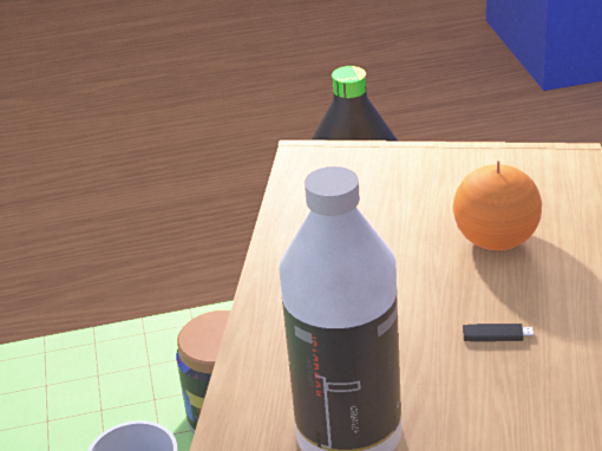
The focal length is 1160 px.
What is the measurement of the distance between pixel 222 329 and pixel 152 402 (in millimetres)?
138

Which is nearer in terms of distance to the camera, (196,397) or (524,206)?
(524,206)

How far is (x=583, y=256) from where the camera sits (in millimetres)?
873

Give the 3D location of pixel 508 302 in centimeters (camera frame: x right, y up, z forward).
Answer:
(15.0, -5.6, 83.5)

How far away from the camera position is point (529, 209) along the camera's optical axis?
2.796ft

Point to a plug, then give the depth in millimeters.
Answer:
(496, 332), 801 millimeters

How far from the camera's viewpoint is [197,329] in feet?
3.56

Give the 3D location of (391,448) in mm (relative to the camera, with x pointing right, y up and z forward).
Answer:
(56, -138, 722)

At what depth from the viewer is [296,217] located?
94.3 cm

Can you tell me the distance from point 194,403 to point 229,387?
30.9cm

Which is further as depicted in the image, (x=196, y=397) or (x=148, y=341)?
(x=148, y=341)

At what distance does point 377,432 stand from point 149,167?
2177mm

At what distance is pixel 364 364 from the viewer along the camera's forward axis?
0.67m

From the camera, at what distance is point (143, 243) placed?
2562 mm

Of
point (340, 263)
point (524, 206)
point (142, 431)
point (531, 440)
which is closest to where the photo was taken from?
point (340, 263)

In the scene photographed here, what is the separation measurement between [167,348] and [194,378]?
17.6 centimetres

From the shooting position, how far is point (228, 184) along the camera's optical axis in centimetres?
273.4

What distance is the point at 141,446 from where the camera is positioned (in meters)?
1.00

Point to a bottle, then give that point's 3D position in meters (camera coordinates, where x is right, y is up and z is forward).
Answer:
[341, 328], at (0.023, -0.058, 0.651)
